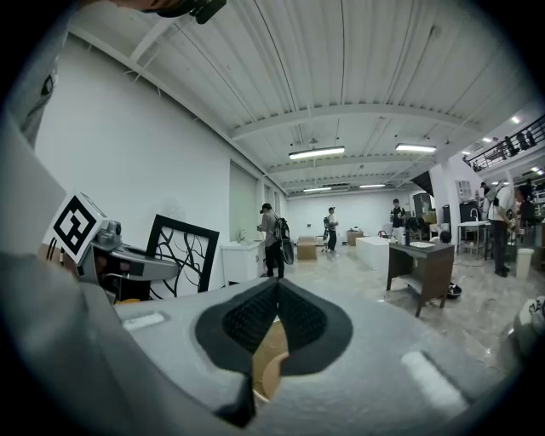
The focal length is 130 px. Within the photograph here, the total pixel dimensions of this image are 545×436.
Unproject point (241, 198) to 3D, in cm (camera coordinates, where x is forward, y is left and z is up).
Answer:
(296.6, 82.1, 30.9)

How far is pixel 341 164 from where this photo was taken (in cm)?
334.9

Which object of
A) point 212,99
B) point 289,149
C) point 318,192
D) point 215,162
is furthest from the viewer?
point 318,192

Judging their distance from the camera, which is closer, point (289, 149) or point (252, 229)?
point (289, 149)

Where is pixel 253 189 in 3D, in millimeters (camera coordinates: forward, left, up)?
(3651, 661, 650)

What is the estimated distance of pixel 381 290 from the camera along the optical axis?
1.495 metres

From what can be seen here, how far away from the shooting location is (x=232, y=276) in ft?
6.426

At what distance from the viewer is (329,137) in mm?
2516

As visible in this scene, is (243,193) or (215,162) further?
(243,193)

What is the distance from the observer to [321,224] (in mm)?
4954

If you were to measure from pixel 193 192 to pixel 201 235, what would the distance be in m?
1.744

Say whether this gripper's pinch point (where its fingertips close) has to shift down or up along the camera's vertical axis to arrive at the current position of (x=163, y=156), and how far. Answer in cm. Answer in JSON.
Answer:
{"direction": "up", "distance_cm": 70.0}

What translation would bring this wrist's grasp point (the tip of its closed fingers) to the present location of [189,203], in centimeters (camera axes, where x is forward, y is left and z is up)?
(141.0, 114.2, 15.8)

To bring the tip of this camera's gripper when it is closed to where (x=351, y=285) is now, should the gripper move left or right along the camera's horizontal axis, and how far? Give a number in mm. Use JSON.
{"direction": "right", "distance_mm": 1313}

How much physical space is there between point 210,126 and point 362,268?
415.2cm

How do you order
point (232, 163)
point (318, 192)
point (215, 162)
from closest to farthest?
1. point (215, 162)
2. point (232, 163)
3. point (318, 192)

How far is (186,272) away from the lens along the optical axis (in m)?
0.173

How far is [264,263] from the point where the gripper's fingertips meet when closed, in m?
2.653

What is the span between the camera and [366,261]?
2791mm

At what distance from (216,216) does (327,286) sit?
88.63 inches

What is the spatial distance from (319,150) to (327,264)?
111.87 inches

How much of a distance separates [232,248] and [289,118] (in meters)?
2.297

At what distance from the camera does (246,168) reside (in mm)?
3071

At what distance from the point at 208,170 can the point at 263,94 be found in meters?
1.442

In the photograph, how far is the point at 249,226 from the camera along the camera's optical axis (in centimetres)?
330.3

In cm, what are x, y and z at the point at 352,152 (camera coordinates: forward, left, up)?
(303.3, -209.7, 163.9)
